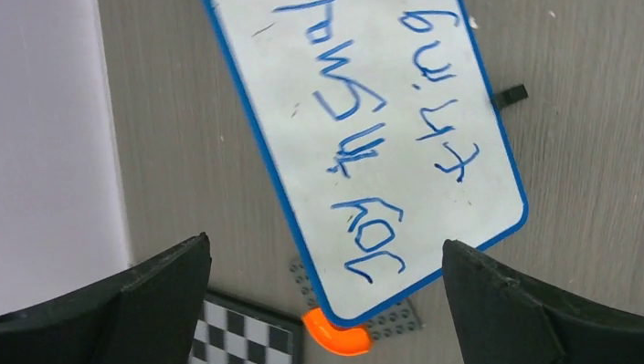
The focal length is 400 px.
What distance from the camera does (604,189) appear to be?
333 millimetres

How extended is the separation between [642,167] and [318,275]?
0.28 m

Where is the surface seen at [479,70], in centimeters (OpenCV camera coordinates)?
(13.5, -9.6, 33.9)

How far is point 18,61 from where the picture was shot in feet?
1.71

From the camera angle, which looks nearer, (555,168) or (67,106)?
(555,168)

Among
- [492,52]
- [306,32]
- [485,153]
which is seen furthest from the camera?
[492,52]

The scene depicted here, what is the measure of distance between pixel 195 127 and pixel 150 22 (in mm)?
150

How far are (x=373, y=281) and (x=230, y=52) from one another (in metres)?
0.18

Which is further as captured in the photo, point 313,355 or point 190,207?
point 190,207

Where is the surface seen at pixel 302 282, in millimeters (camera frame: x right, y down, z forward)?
(-24, 127, 495)

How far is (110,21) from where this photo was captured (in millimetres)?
568

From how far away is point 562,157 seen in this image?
0.34 m

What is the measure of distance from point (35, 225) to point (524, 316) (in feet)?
2.12

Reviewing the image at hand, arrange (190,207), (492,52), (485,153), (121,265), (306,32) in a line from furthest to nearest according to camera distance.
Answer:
(121,265)
(190,207)
(492,52)
(485,153)
(306,32)

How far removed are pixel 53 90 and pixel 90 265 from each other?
0.882 ft

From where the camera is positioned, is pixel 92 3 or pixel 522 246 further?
pixel 92 3

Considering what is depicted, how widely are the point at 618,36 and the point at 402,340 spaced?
36.4 cm

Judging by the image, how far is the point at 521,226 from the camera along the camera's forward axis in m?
0.34

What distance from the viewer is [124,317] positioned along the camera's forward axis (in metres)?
0.09

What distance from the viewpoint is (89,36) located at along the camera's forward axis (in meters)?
0.59

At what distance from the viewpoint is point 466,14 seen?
13.37 inches

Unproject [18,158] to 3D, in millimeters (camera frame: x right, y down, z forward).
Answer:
(-402, -31, 529)

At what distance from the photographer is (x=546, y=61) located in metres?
0.34
